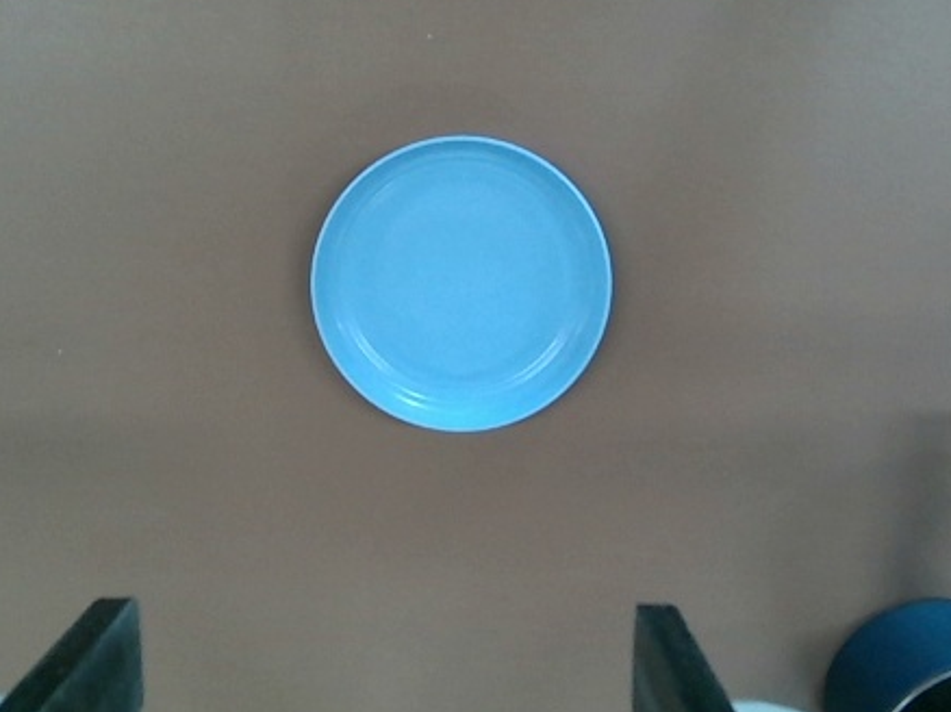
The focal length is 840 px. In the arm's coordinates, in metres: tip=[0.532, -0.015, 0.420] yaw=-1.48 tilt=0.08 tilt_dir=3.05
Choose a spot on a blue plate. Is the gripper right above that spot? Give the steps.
Blue plate: at (463, 285)
Spot straight below the gripper: (437, 285)
Offset right in the image ≈ 0.018 m
Offset up in the image ≈ -0.001 m
Image right, in the arm's axes = (cos(yaw), sin(yaw)) = (cos(-1.48), sin(-1.48)) = (0.091, -0.996)
Image up, in the arm's axes = (-sin(yaw), cos(yaw)) = (0.996, 0.091)
Move = offset right × image right + offset up × image up = 0.018 × (0.091, -0.996) + (-0.001) × (0.996, 0.091) = (0.001, -0.018) m
Target = tip + move = (0.532, -0.015) + (0.001, -0.018) = (0.533, -0.033) m
Distance to move = √(0.001² + (-0.018)²) = 0.018 m
Lined up (within 0.02 m)? 0.018 < 0.02, so yes
